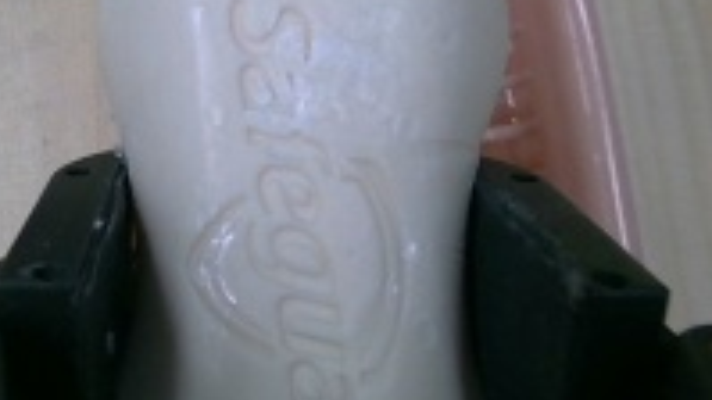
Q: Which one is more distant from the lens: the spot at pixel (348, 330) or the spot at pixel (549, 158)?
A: The spot at pixel (549, 158).
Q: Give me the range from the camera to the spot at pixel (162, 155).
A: 7.4 centimetres.
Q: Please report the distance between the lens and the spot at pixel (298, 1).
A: 7.4 centimetres.
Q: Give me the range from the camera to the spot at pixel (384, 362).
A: 7.2 centimetres.
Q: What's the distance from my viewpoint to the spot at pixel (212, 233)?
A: 7.2 centimetres.
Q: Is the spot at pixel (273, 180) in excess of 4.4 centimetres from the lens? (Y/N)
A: Y.
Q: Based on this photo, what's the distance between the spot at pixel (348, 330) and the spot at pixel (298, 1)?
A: 3.1 centimetres.
